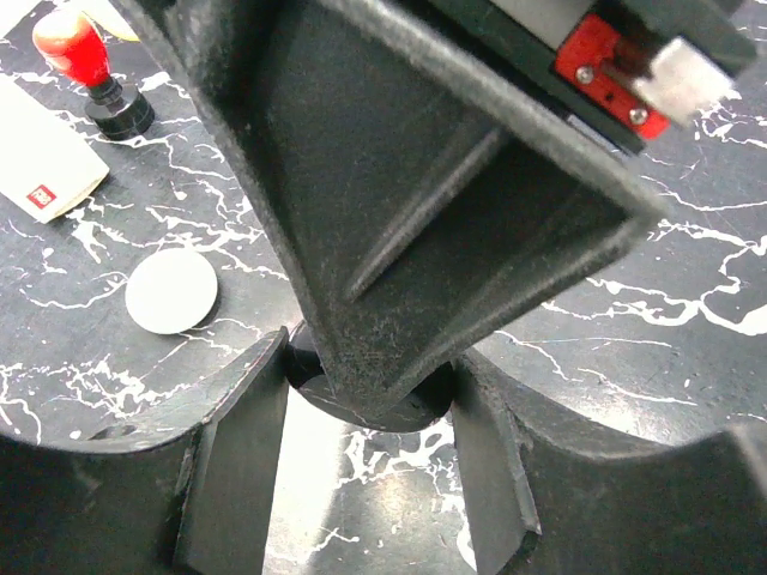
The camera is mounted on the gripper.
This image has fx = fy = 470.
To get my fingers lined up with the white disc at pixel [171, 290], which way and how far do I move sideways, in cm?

11.1 cm to the left, approximately.

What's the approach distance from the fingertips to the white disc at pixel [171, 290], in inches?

3.3 in from the fingertips.

